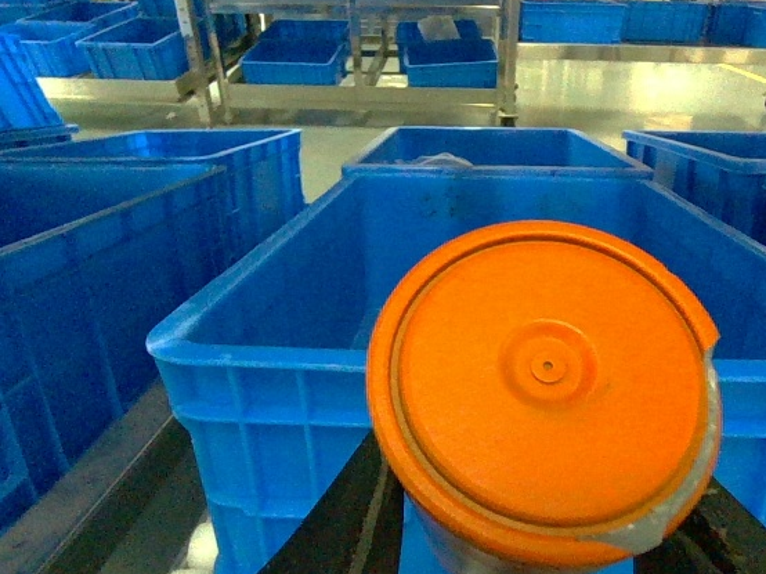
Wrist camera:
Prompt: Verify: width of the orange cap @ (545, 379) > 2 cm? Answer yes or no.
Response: Yes

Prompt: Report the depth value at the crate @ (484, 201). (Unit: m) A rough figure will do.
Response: 0.60 m, roughly.

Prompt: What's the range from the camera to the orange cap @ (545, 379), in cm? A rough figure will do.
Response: 6 cm from the camera.

